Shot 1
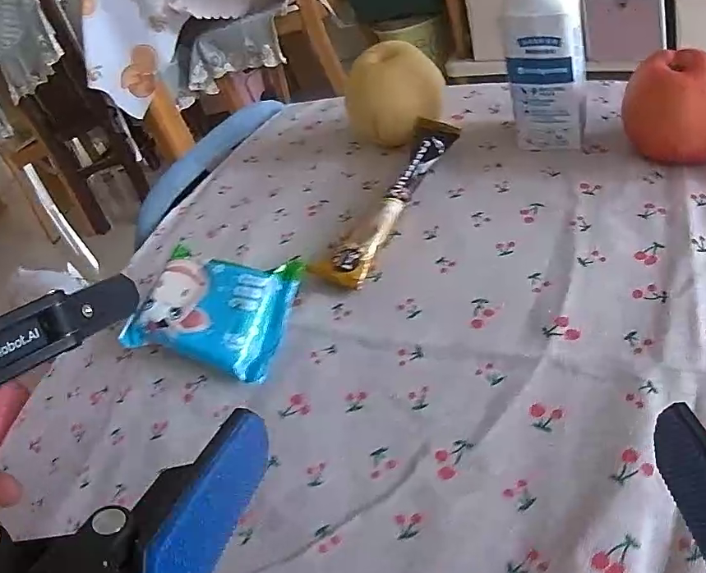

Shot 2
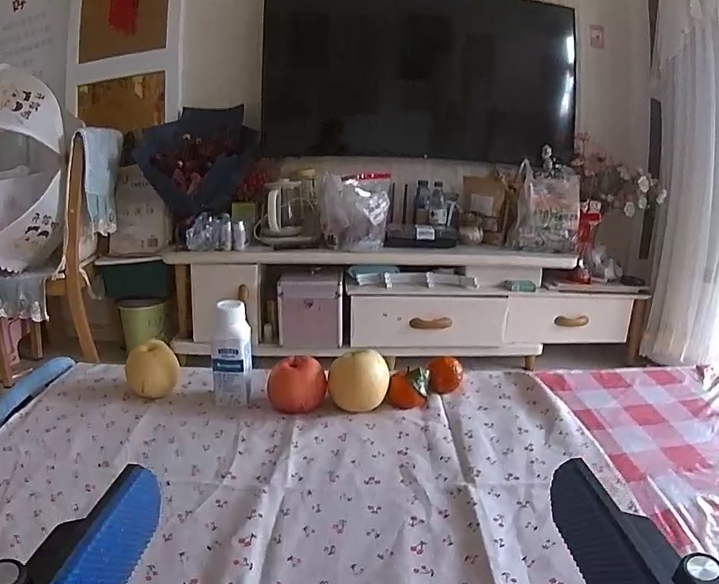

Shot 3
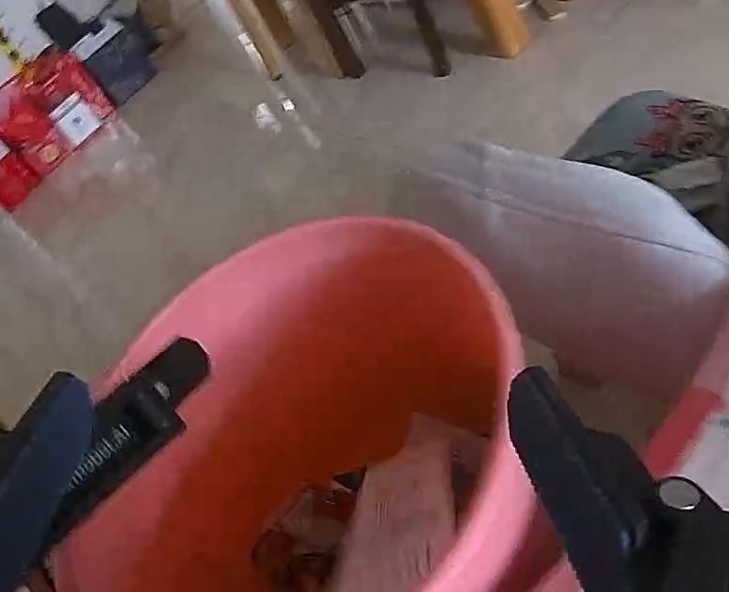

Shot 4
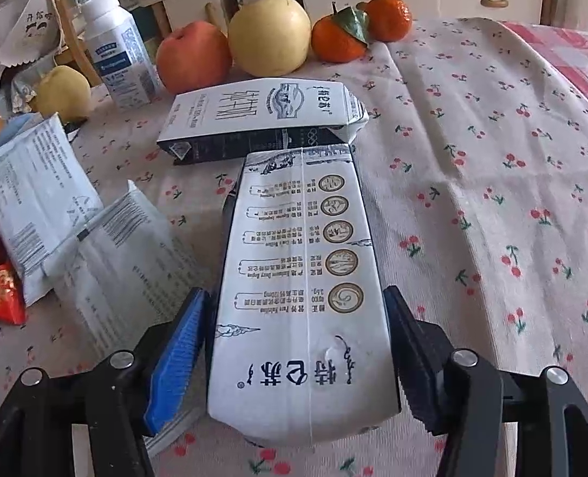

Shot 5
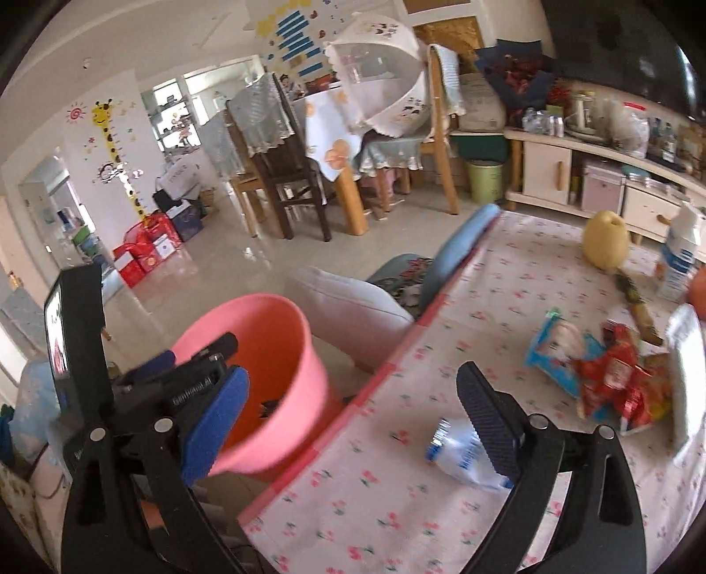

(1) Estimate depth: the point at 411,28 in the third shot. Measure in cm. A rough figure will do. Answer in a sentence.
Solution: The depth of the point at 411,28 in the third shot is 160 centimeters.
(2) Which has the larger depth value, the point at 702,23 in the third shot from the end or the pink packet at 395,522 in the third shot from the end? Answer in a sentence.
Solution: From the camera's viewpoint, the farther of the point at 702,23 in the third shot from the end and the pink packet at 395,522 in the third shot from the end is the point at 702,23 in the third shot from the end.
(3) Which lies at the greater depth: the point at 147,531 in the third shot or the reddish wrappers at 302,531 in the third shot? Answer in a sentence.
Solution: Looking at the point at 147,531 in the third shot and the reddish wrappers at 302,531 in the third shot, the one further back is the reddish wrappers at 302,531 in the third shot.
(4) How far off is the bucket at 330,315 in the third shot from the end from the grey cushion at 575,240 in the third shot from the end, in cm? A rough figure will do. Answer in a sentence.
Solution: distance from the grey cushion at 575,240 in the third shot from the end to the bucket at 330,315 in the third shot from the end is roughly 13 centimeters
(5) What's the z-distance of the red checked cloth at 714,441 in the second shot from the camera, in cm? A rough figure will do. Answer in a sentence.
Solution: The scene depth at the red checked cloth at 714,441 in the second shot is 51 centimeters.
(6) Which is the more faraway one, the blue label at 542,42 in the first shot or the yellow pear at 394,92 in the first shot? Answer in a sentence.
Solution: Seen from the camera, of the blue label at 542,42 in the first shot and the yellow pear at 394,92 in the first shot the further one is the yellow pear.
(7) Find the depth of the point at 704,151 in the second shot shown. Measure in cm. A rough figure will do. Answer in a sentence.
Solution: From where the picture was taken, the point at 704,151 in the second shot shown is about 143 centimeters away.
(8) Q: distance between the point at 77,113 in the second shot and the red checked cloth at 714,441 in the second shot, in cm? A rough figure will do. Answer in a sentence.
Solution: The point at 77,113 in the second shot and the red checked cloth at 714,441 in the second shot sit about 227 centimeters from each other.
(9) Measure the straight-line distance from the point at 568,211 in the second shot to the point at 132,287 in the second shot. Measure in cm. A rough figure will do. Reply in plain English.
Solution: Straight-line distance, the point at 568,211 in the second shot to the point at 132,287 in the second shot: 162 centimeters.
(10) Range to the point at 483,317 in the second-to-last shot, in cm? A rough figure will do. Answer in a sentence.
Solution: The distance between the camera and the point at 483,317 in the second-to-last shot comes out to 13 centimeters.
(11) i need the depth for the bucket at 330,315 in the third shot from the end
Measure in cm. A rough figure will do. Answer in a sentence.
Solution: The bucket at 330,315 in the third shot from the end appears at a camera distance of 30 centimeters.
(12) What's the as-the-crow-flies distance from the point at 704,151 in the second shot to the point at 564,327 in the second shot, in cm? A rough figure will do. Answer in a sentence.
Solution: The point at 564,327 in the second shot lies at a distance from the point at 704,151 in the second shot of about 88 centimeters.
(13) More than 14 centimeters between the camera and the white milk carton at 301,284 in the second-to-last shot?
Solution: no
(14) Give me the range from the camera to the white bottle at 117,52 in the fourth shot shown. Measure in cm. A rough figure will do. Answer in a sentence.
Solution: The camera is separated from the white bottle at 117,52 in the fourth shot shown by 26 centimeters.
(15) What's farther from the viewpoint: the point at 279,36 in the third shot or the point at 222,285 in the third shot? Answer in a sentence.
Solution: Comparing the point at 279,36 in the third shot with the point at 222,285 in the third shot, the object at greater depth is the point at 279,36 in the third shot.
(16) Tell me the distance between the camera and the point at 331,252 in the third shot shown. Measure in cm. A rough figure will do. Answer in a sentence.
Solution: From the lens, the point at 331,252 in the third shot shown is about 28 centimeters away.
